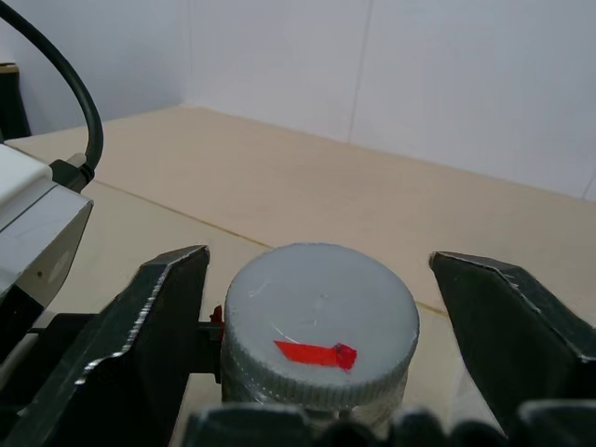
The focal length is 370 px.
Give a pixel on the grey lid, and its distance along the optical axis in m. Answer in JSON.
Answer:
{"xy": [319, 321], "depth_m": 0.079}

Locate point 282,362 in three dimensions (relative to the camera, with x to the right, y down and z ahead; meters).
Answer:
(-0.002, 0.027, 0.071)

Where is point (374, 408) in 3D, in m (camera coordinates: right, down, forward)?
(0.016, 0.037, 0.072)

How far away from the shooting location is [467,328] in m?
0.086

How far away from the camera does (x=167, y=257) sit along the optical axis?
3.31 inches

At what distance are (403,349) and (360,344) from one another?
0.010m

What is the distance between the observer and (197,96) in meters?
0.779

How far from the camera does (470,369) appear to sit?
86 millimetres

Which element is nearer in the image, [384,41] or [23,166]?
[23,166]

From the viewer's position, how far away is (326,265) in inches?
3.69

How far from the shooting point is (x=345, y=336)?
0.076 m

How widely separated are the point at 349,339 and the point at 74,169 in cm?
10.7

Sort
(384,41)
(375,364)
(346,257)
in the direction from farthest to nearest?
1. (384,41)
2. (346,257)
3. (375,364)

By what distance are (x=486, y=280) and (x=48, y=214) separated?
106mm

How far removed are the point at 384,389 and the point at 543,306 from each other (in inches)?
1.29

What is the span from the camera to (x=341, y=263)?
0.312 ft

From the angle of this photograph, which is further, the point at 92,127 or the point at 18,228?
the point at 92,127

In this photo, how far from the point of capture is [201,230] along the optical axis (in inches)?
14.67
